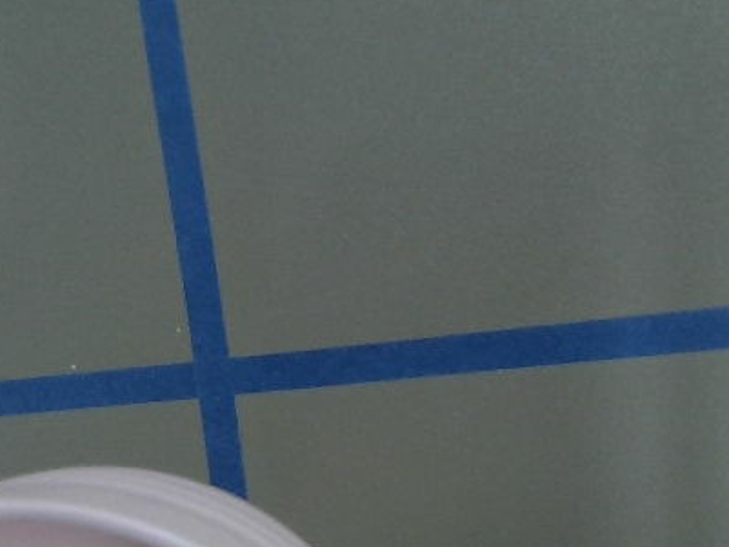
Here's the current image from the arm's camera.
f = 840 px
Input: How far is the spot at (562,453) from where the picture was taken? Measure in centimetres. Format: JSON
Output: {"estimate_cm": 20.6}
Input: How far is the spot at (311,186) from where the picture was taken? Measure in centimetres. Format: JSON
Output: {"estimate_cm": 21.4}
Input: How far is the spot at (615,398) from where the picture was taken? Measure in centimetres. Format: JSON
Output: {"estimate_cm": 20.4}
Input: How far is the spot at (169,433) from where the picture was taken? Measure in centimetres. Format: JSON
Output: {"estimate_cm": 22.2}
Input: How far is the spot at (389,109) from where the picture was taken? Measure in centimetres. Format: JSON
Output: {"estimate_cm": 21.1}
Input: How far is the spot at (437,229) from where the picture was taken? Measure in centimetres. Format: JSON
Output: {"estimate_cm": 21.0}
